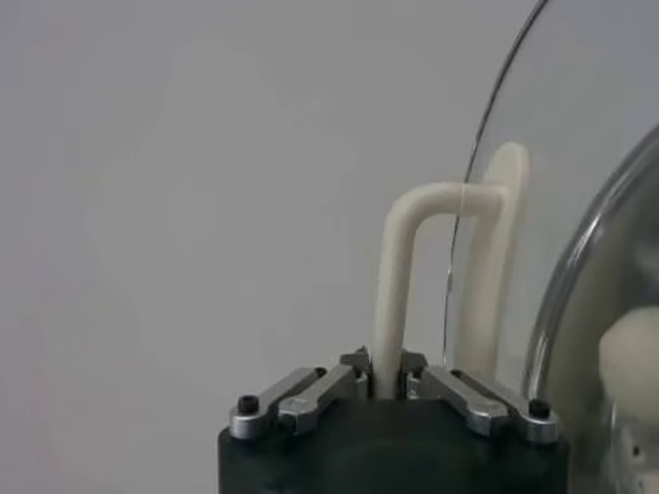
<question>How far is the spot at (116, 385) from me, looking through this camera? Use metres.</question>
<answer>0.562 m</answer>
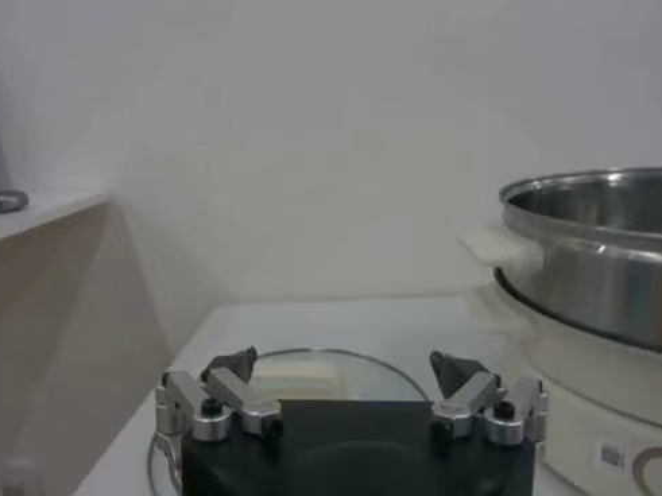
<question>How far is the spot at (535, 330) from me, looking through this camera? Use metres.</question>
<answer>0.332 m</answer>
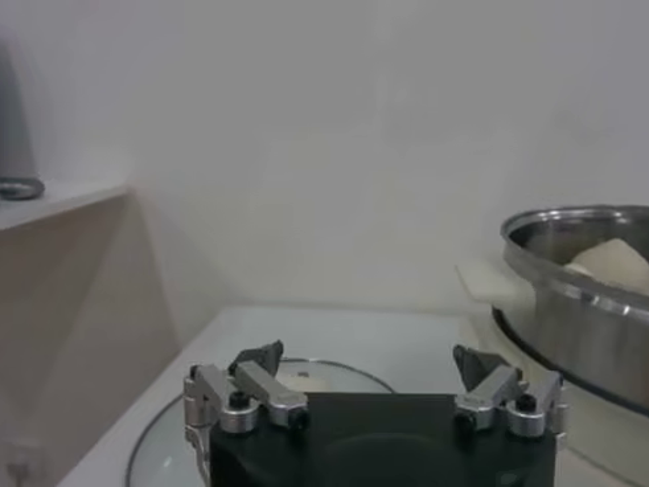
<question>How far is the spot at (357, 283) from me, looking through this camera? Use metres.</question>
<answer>0.707 m</answer>
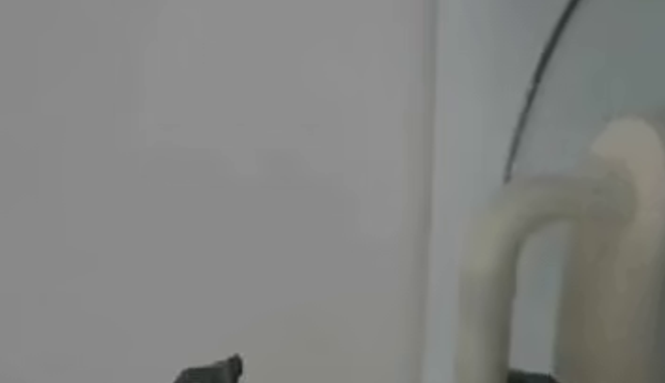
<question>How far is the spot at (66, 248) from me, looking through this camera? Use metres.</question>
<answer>0.467 m</answer>
